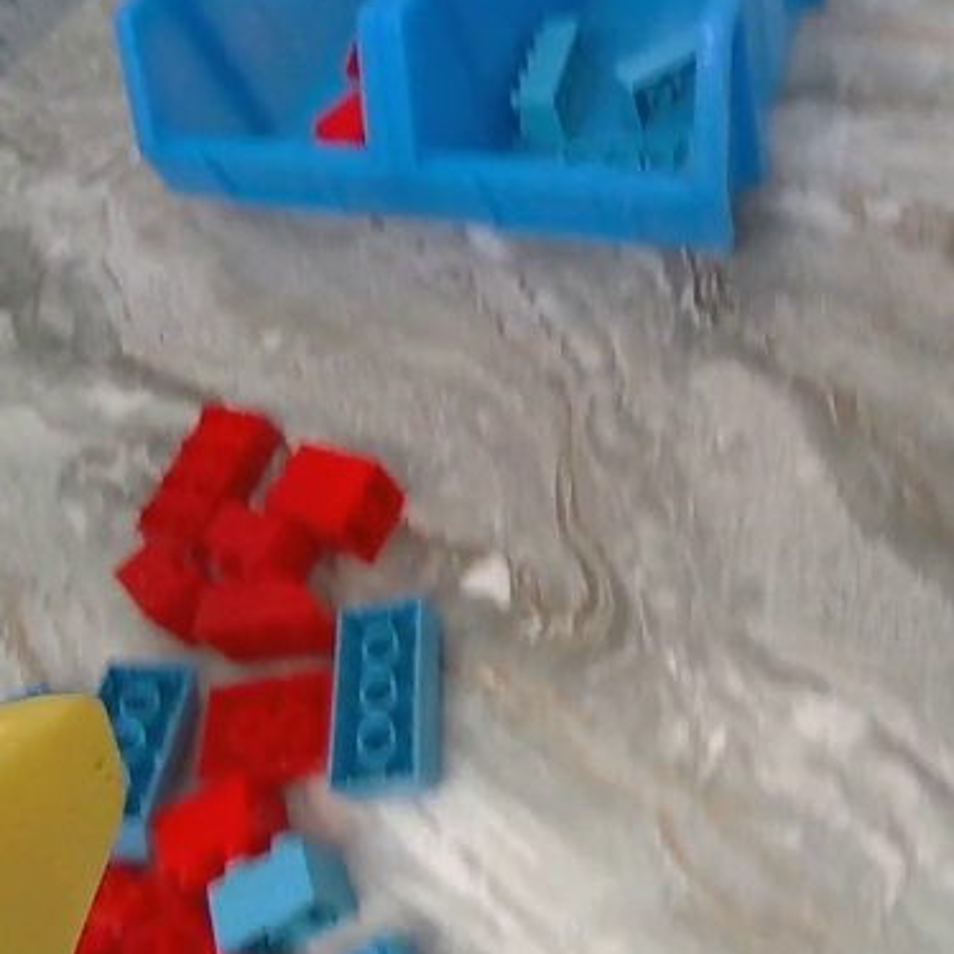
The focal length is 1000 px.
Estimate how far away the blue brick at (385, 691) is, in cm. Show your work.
Actual size: about 6.6 cm
Edge pixels: (385, 603), (385, 794)
Apparent size = 794 - 603 = 191 px
Distance = focal length * actual size / apparent size = 1000 * 6.6 / 191 = 34.6 cm
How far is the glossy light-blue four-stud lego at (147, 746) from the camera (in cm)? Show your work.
Actual size: about 6.6 cm
Edge pixels: (147, 664), (147, 858)
Apparent size = 858 - 664 = 194 px
Distance = focal length * actual size / apparent size = 1000 * 6.6 / 194 = 34.0 cm
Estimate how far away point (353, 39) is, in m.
0.615
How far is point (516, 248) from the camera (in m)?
0.480
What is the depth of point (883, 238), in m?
0.434
